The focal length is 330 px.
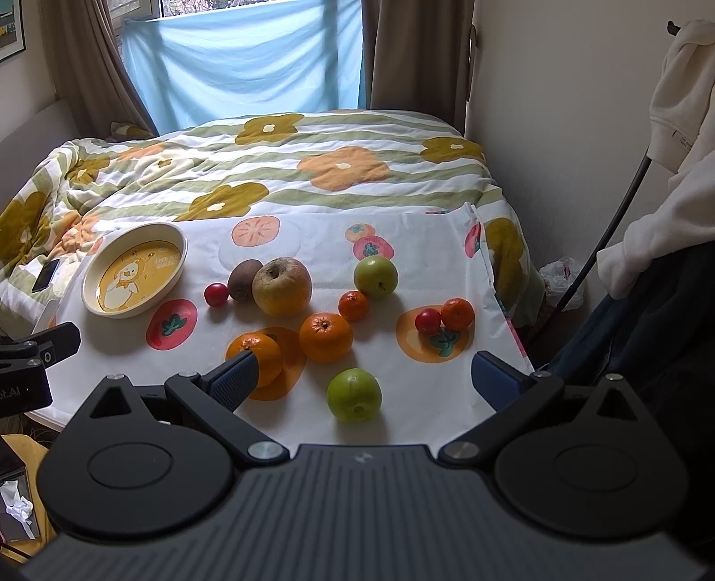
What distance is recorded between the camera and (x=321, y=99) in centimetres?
156.6

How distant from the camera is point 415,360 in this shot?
0.363 meters

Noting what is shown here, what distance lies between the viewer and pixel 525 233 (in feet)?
3.582

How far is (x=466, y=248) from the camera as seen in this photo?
1.590 ft

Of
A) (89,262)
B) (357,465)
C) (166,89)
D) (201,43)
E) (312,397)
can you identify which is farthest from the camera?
(166,89)

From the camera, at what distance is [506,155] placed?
1151mm

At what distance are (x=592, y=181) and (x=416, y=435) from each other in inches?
31.42

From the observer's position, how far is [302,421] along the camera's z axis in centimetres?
31.2

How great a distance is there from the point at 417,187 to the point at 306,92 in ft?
3.326

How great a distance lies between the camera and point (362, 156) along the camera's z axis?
1059 millimetres

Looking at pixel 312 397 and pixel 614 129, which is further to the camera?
pixel 614 129

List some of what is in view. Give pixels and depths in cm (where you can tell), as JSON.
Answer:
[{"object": "kiwi", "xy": [243, 279], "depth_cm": 40.2}, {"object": "dark cable", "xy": [611, 223]}, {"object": "cherry tomato", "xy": [216, 295], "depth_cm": 40.1}, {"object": "white fruit-print cloth", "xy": [312, 250], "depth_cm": 48.9}, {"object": "yellow apple", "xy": [281, 287], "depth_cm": 36.4}, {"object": "small mandarin", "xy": [354, 305], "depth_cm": 38.6}]

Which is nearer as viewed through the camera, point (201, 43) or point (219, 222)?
point (219, 222)

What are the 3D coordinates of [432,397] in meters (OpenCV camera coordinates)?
(0.075, 0.129, 0.332)

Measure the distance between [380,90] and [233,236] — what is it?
126.1 centimetres

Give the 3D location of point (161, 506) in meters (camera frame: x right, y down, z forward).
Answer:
(-0.032, 0.037, 0.036)

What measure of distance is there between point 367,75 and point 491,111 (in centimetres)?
63.1

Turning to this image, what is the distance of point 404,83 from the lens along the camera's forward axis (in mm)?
1384
